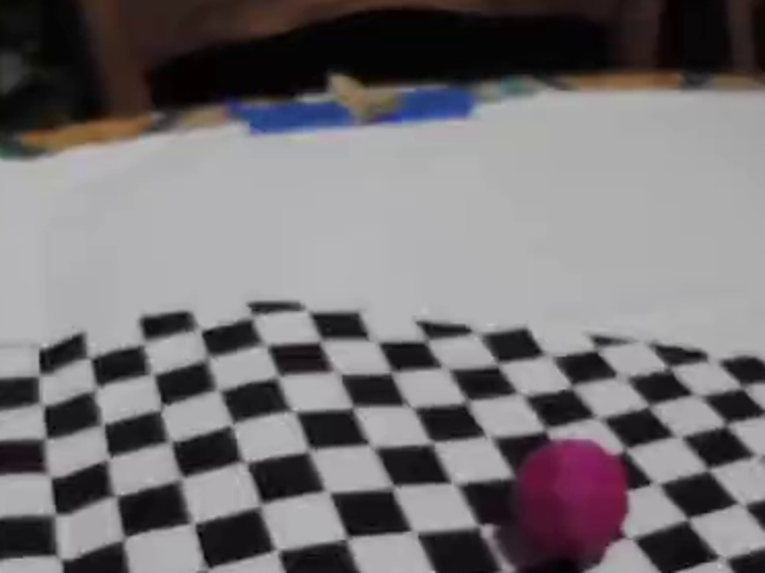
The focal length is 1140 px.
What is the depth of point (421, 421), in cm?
36.8
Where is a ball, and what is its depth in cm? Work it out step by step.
Pixel: (570, 493)
Edges: (570, 437), (570, 563)
Span in pixels = 563 − 437 = 126 px
True span ≈ 3.4 cm
Distance = focal length × true span / span in pixels = 1140 × 3.4 / 126 = 30.8 cm
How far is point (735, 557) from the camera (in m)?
0.310
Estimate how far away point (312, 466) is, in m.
0.342
